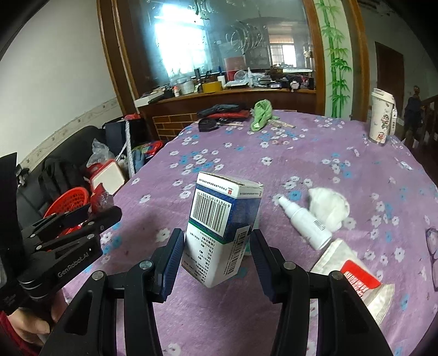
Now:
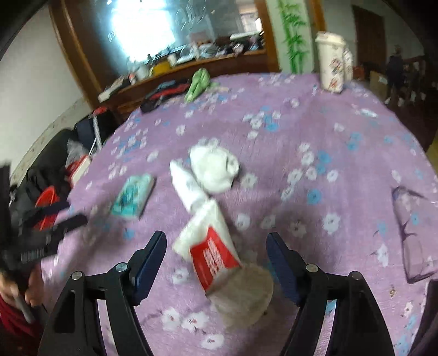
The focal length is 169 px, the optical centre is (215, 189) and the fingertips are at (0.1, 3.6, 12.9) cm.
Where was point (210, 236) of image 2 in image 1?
[348, 268]
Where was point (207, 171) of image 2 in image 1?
[331, 213]
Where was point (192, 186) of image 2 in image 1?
[322, 225]
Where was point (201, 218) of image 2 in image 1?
[331, 254]
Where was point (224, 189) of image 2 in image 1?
[337, 229]
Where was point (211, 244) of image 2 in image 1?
[349, 274]
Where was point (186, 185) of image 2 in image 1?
[315, 223]
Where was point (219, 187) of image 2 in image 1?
[336, 227]
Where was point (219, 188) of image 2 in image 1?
[335, 228]
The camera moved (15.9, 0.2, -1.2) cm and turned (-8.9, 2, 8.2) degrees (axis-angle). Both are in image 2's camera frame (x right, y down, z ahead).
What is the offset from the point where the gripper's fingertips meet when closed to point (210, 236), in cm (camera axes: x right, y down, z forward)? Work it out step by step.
In image 1: (348, 268)
Lens distortion: too large to triangulate
Estimated depth ≈ 15.8 cm
Right of the camera = (x - centre x) · depth / focal length = (210 - 215) · 15.8 / 169 = -0.5 cm
Down from the camera = (y - centre y) · depth / focal length = (236 - 189) · 15.8 / 169 = 4.4 cm
Offset = (right, down, depth) - fingertips = (-0.5, 4.4, 15.8) - (0.1, 3.6, 12.9) = (-0.6, 0.8, 2.9) cm
Is that point where the fingertips would close? no
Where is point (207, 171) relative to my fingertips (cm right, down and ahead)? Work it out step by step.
In image 1: (331, 213)
Lens distortion: too large to triangulate
Estimated depth ≈ 20.3 cm
Right of the camera = (x - centre x) · depth / focal length = (207 - 215) · 20.3 / 169 = -1.0 cm
Down from the camera = (y - centre y) · depth / focal length = (171 - 189) · 20.3 / 169 = -2.2 cm
Offset = (right, down, depth) - fingertips = (-1.0, -2.2, 20.3) - (0.1, 3.6, 12.9) = (-1.1, -5.8, 7.4) cm
Is that point where the fingertips would close? no
